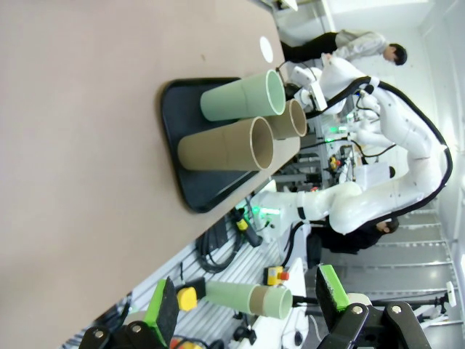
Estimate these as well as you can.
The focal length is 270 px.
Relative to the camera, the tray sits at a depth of 54cm.
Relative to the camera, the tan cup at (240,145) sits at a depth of 39cm.
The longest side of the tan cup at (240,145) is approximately 17cm.
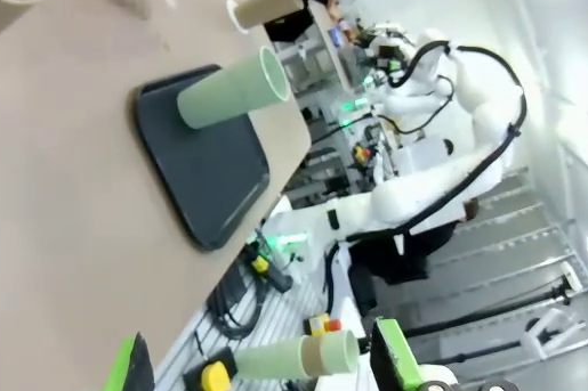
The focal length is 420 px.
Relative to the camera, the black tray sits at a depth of 68cm.
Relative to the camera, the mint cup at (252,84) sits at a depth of 57cm.
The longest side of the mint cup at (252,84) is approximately 17cm.
